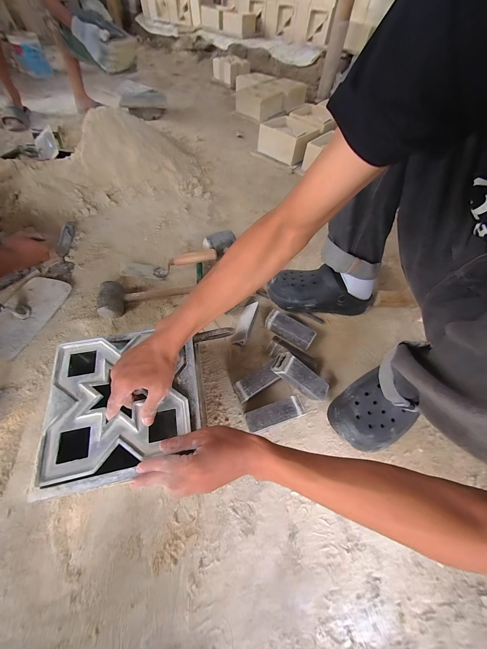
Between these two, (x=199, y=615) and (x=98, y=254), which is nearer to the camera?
(x=199, y=615)

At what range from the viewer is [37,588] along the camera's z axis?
1.116ft

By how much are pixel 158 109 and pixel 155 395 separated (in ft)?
5.433

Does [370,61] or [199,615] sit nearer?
[370,61]

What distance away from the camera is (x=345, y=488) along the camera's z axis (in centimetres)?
25.2

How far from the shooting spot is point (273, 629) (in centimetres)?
32.1

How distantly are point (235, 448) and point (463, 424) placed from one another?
0.230m

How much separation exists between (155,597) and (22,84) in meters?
2.327

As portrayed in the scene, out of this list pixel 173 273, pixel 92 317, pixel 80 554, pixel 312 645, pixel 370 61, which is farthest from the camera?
pixel 173 273

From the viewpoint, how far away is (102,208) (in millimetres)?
818

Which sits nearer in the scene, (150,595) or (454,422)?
(454,422)

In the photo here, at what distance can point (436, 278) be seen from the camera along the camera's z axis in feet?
1.252

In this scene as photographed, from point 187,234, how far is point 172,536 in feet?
2.595

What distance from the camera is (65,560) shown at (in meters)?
0.354

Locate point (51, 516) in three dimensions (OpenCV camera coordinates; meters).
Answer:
(-0.328, 0.328, 0.384)

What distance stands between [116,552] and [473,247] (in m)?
0.716

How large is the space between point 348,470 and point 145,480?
258 millimetres

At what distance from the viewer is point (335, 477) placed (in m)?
0.261

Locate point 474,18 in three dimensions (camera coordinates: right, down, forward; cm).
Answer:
(13.6, -18.0, 13.2)

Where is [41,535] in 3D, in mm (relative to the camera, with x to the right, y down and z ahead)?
(-335, 350, 373)

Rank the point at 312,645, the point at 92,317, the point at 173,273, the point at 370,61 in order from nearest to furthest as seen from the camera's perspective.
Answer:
the point at 370,61 → the point at 312,645 → the point at 92,317 → the point at 173,273

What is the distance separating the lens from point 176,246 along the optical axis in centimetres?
74.8

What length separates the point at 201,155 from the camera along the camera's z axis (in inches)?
40.93
